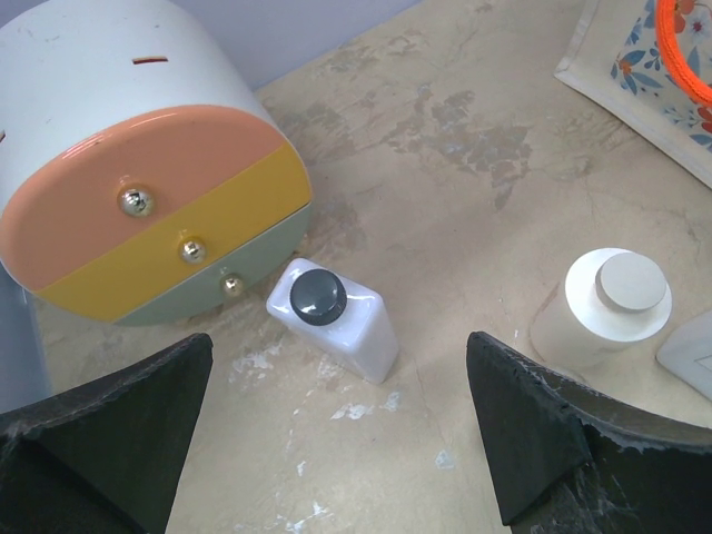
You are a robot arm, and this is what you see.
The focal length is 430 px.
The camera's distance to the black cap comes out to 27 cm.
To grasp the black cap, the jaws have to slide left.
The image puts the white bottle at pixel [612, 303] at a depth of 27 cm.
